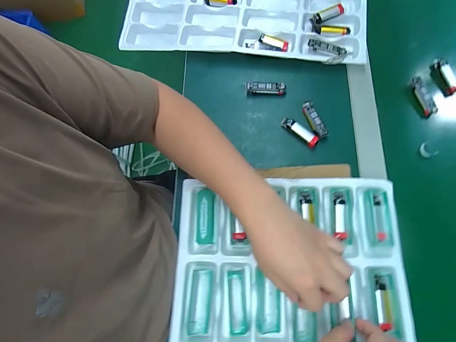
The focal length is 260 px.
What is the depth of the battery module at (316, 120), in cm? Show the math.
Edge pixels: (304, 102), (324, 138)
Actual span ≈ 6.8 cm
Span in pixels = √((324 - 304)² + (138 - 102)²) = 41 px
Depth = focal length × actual span / span in pixels = 260 × 6.8 / 41 = 43.1 cm
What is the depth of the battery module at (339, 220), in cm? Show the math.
Edge pixels: (338, 193), (341, 241)
Actual span ≈ 7.0 cm
Span in pixels = √((341 - 338)² + (241 - 193)²) = 48 px
Depth = focal length × actual span / span in pixels = 260 × 7.0 / 48 = 37.9 cm
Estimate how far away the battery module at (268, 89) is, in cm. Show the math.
Edge pixels: (246, 88), (286, 89)
Actual span ≈ 7.1 cm
Span in pixels = √((286 - 246)² + (89 - 88)²) = 40 px
Depth = focal length × actual span / span in pixels = 260 × 7.1 / 40 = 46.1 cm
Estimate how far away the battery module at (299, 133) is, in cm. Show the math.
Edge pixels: (284, 119), (317, 144)
Actual span ≈ 6.9 cm
Span in pixels = √((317 - 284)² + (144 - 119)²) = 41 px
Depth = focal length × actual span / span in pixels = 260 × 6.9 / 41 = 43.8 cm
